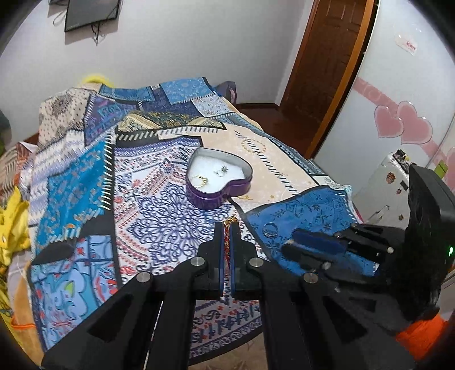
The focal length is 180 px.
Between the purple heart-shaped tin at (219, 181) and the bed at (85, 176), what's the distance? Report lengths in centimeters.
About 21.4 cm.
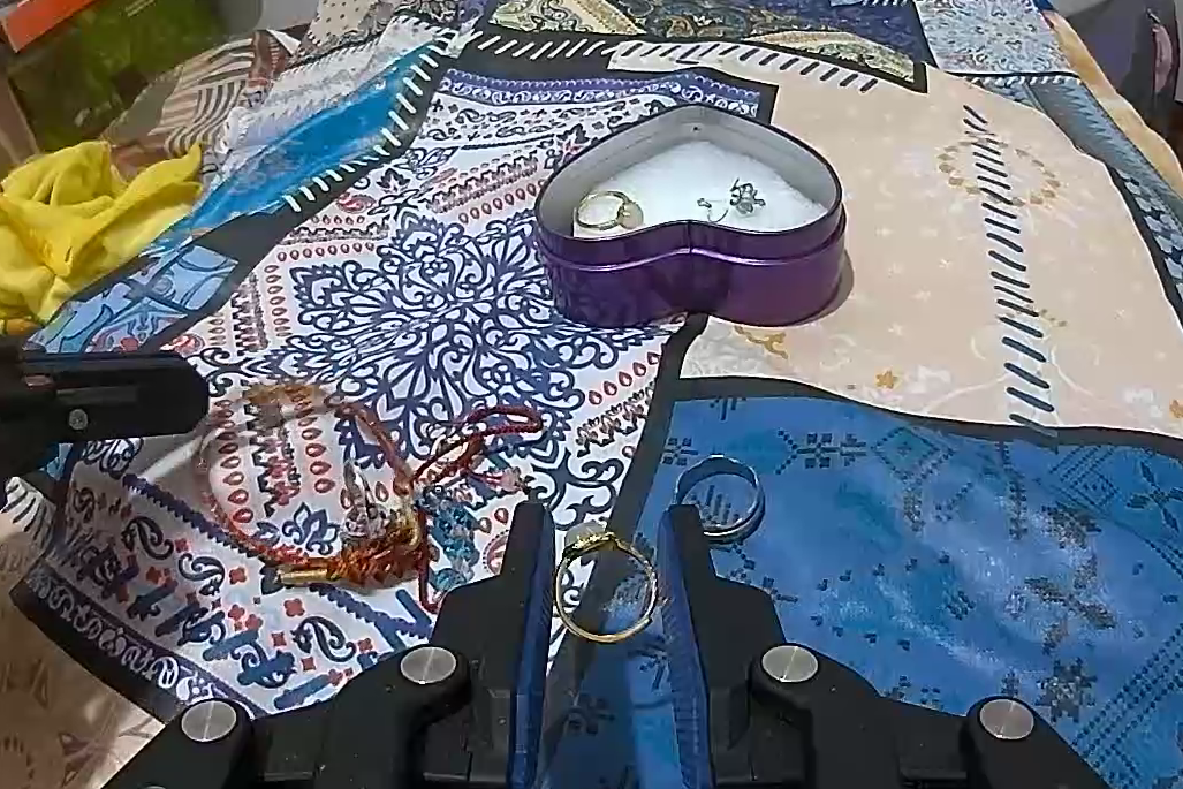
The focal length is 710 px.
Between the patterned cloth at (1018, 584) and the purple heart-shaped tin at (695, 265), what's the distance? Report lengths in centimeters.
About 13.3 cm.
